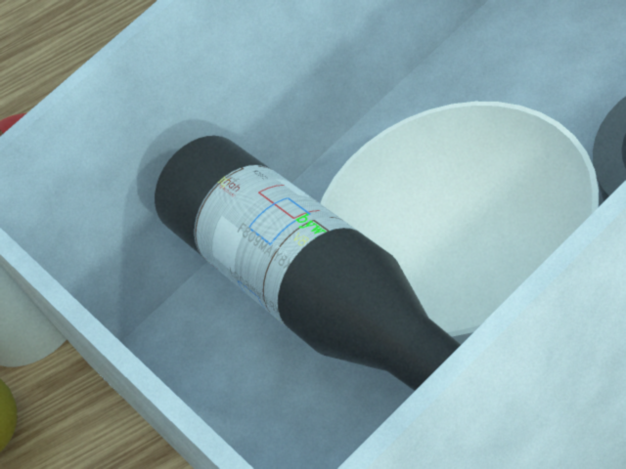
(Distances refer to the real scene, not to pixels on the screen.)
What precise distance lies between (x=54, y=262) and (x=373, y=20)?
24.3cm

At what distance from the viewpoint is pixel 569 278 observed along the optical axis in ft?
1.81

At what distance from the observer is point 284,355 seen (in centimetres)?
78.0

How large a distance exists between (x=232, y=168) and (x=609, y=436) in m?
0.24

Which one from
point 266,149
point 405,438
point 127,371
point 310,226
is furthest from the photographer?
point 266,149

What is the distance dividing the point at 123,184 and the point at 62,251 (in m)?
0.05

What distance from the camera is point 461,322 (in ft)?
2.45

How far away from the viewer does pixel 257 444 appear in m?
0.75

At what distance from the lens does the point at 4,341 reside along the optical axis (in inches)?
32.53

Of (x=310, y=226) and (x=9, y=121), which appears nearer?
(x=310, y=226)

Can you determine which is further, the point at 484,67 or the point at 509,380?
the point at 484,67

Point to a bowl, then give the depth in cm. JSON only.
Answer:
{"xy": [468, 202], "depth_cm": 79.0}

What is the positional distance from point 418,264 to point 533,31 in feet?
0.61

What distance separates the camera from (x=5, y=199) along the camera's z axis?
72.4 centimetres

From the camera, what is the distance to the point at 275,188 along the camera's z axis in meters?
0.70

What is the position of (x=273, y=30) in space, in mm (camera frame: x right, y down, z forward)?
(-23, -117, 788)

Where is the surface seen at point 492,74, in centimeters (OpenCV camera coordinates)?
(11.2, -9.9, 85.5)

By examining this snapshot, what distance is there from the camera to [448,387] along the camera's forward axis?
1.743 feet
